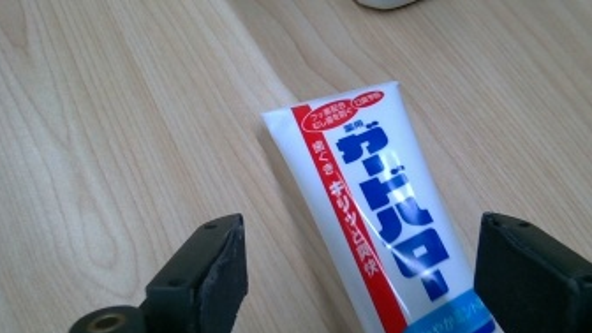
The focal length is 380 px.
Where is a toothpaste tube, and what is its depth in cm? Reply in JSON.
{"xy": [379, 256], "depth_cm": 12.3}
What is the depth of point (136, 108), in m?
0.162
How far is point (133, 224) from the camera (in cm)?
14.6
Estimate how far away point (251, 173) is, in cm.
15.9
